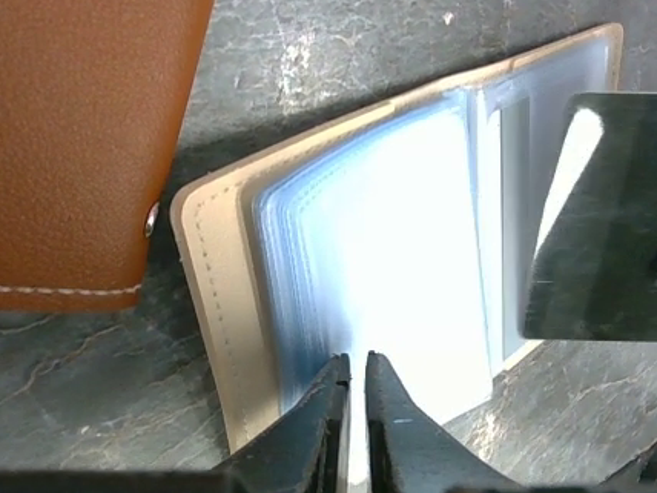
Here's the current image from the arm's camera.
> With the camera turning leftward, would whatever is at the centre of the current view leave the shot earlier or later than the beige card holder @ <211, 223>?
Earlier.
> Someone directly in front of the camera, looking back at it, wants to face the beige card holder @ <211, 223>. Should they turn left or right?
Right.
